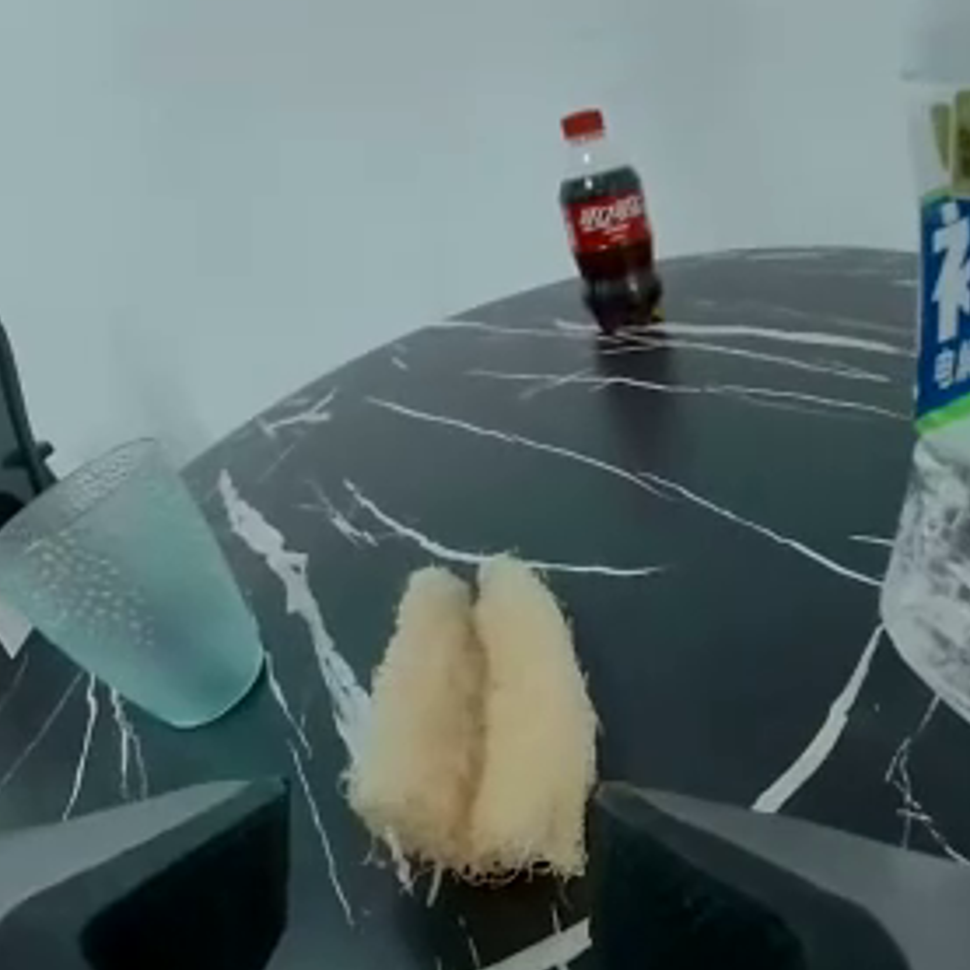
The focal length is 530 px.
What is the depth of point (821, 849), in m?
0.06
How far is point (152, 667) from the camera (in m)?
0.17
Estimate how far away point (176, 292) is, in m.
0.92
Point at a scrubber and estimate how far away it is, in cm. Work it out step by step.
Pixel: (474, 712)
Edges: (373, 712), (596, 726)
Apparent size = √((596 - 373)² + (726 - 712)²) = 223 px
Real size ≈ 5.6 cm
Distance = focal length · real size / apparent size = 530 · 5.6 / 223 = 13.3 cm
